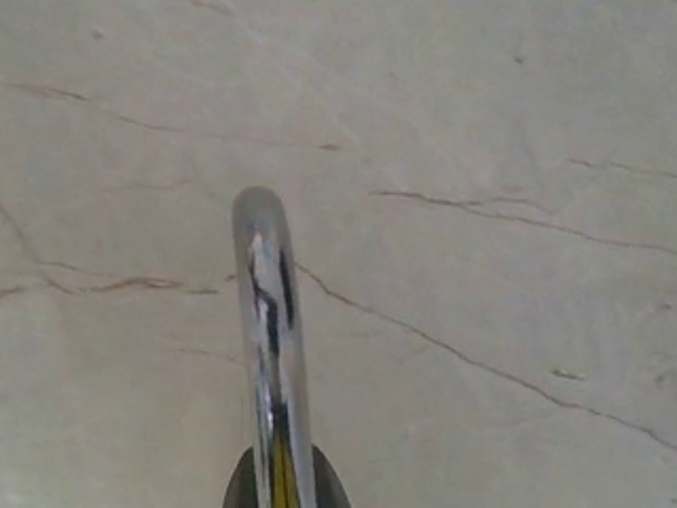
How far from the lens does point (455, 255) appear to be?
121mm

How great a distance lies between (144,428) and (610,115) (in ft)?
0.263

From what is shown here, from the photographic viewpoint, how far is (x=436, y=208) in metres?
0.120

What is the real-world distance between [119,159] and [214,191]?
14mm

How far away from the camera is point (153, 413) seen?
0.119 meters

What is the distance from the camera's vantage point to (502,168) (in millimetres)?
120

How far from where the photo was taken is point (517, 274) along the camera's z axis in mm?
122

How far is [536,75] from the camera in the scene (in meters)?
0.120

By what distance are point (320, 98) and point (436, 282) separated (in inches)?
1.21

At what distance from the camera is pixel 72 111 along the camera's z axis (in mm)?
116

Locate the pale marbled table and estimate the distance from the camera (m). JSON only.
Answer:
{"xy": [633, 140], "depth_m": 0.121}

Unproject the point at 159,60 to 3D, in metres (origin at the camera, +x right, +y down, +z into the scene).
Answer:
(-0.025, -0.027, 0.116)

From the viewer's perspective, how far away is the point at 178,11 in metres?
0.116

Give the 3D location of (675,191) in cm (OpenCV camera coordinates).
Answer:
(4.8, -0.9, 12.2)

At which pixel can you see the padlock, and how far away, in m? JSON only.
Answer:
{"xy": [278, 460], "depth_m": 0.076}

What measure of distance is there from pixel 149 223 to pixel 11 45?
31 millimetres
